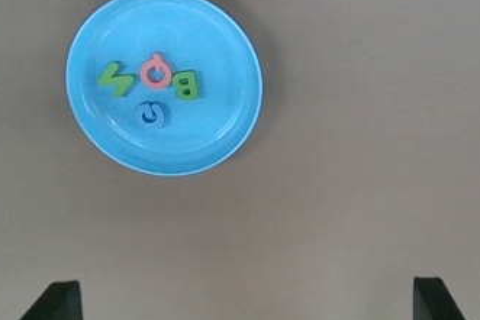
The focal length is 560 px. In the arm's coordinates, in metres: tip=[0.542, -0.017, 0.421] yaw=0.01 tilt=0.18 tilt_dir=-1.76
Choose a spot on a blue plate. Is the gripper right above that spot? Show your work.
Blue plate: at (163, 74)
Going straight down, the gripper lands at: (284, 23)
Offset right in the picture ≈ -0.125 m
Offset up in the picture ≈ -0.051 m
Picture right, in the arm's axes = (cos(yaw), sin(yaw)) = (cos(0.01), sin(0.01)) = (1.000, 0.010)
Picture up, in the arm's axes = (-sin(yaw), cos(yaw)) = (-0.010, 1.000)
Move = offset right × picture right + offset up × picture up = -0.125 × (1.000, 0.010) + (-0.051) × (-0.010, 1.000) = (-0.124, -0.052) m
Goal = tip + move = (0.542, -0.017) + (-0.124, -0.052) = (0.418, -0.069) m
Distance to move = √((-0.124)² + (-0.052)²) = 0.134 m
Lined up (within 0.02 m)? 0.134 ≥ 0.02, so no
